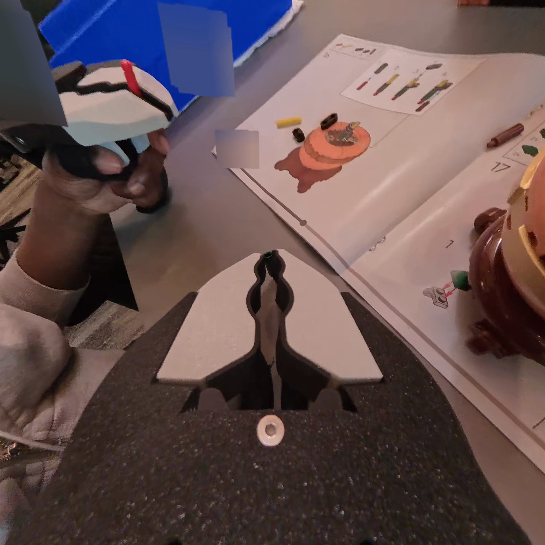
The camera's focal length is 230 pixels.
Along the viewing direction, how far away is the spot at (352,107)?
19.2 cm
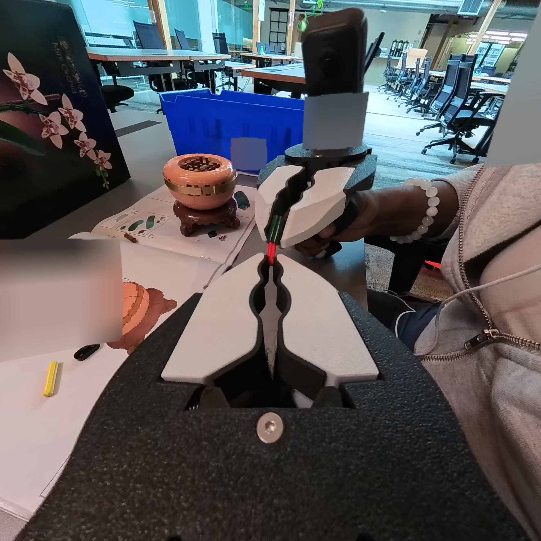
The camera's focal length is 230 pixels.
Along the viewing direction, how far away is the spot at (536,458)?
12.1 cm
